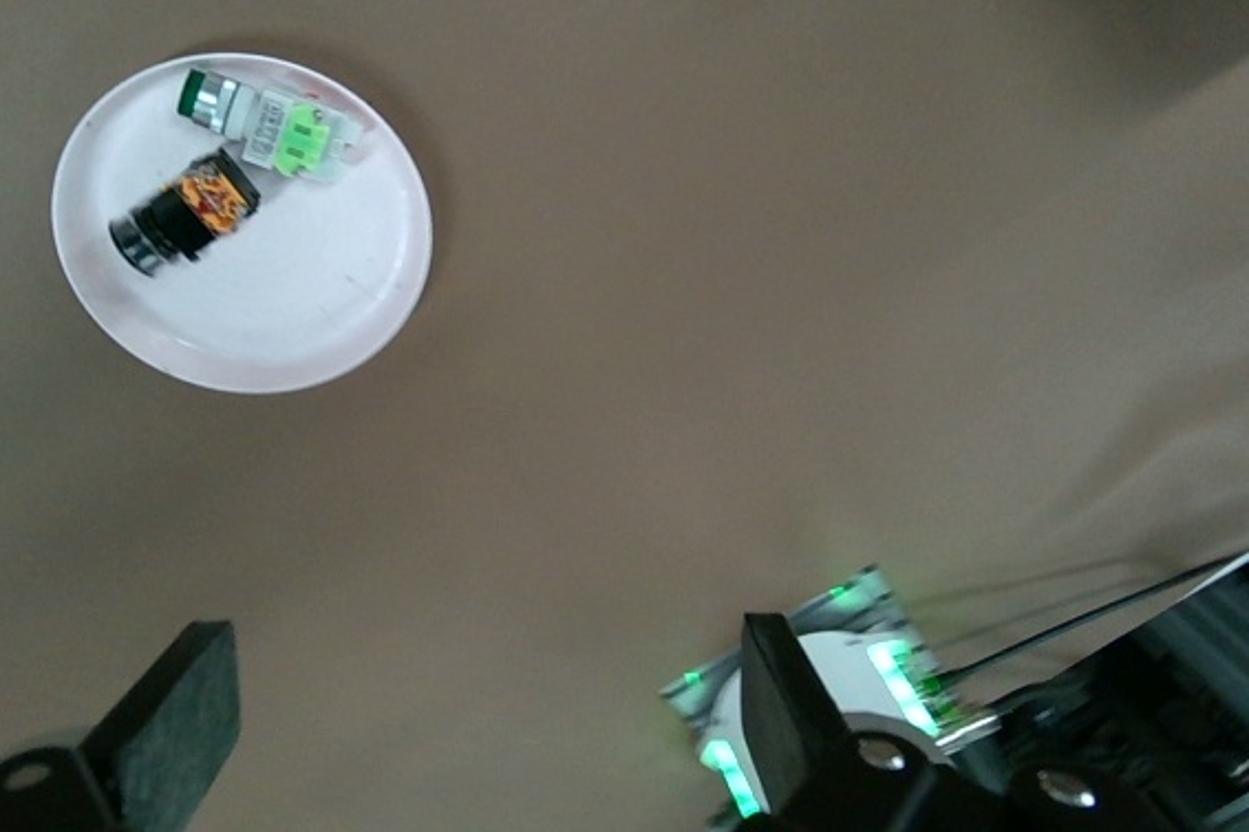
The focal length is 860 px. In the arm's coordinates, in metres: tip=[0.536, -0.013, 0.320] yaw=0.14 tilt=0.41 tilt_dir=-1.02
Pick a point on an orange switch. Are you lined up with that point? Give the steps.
Orange switch: at (188, 208)
Going straight down, the gripper lands at: (420, 158)
Error right in the picture ≈ -0.114 m
Error up in the picture ≈ -0.008 m
Picture right, in the arm's axes = (cos(yaw), sin(yaw)) = (cos(0.14), sin(0.14)) = (0.990, 0.140)
Picture up, in the arm's axes = (-sin(yaw), cos(yaw)) = (-0.140, 0.990)
Move = error right * picture right + error up * picture up = -0.114 * (0.990, 0.140) + (-0.008) * (-0.140, 0.990) = (-0.112, -0.024) m
Target = tip + move = (0.536, -0.013) + (-0.112, -0.024) = (0.424, -0.037) m
Distance to move = sqrt((-0.112)^2 + (-0.024)^2) = 0.115 m
Lined up (within 0.02 m)? 0.115 >= 0.02, so no
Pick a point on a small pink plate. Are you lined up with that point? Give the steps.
Small pink plate: at (307, 310)
Going straight down, the gripper lands at: (420, 158)
Error right in the picture ≈ -0.069 m
Error up in the picture ≈ -0.082 m
Picture right, in the arm's axes = (cos(yaw), sin(yaw)) = (cos(0.14), sin(0.14)) = (0.990, 0.140)
Picture up, in the arm's axes = (-sin(yaw), cos(yaw)) = (-0.140, 0.990)
Move = error right * picture right + error up * picture up = -0.069 * (0.990, 0.140) + (-0.082) * (-0.140, 0.990) = (-0.057, -0.091) m
Target = tip + move = (0.536, -0.013) + (-0.057, -0.091) = (0.479, -0.104) m
Distance to move = sqrt((-0.057)^2 + (-0.091)^2) = 0.107 m
Lined up (within 0.02 m)? 0.107 >= 0.02, so no
